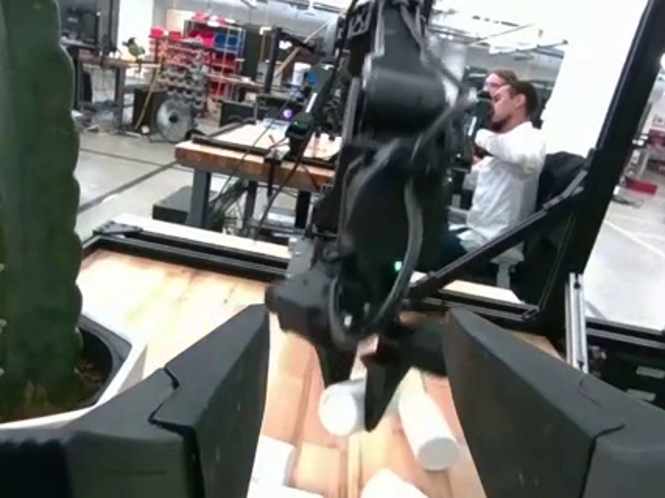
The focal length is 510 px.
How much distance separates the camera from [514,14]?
4802mm

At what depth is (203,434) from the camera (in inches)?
2.51

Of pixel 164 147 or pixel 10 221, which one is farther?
pixel 164 147

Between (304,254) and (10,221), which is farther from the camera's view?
(304,254)

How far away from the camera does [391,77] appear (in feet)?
1.202

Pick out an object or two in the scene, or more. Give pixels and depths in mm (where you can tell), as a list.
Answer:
- seated person (502,159)
- bottle (346,408): 399 mm

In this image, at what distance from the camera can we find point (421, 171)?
0.994 feet

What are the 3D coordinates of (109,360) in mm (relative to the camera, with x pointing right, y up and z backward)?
(-143, -72, -319)

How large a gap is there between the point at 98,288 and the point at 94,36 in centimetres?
570.9

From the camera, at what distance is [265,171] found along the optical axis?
1815 mm

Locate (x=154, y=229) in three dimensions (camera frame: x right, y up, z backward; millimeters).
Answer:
(-319, 35, -896)

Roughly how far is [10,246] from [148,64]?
19.248 feet

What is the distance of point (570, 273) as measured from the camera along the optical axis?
2.537 ft

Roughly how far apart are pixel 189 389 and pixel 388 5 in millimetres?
491

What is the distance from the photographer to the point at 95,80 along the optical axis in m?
5.793

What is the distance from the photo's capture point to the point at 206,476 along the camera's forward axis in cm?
6.6

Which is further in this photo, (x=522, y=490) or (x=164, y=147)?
(x=164, y=147)

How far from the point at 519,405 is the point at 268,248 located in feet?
2.812
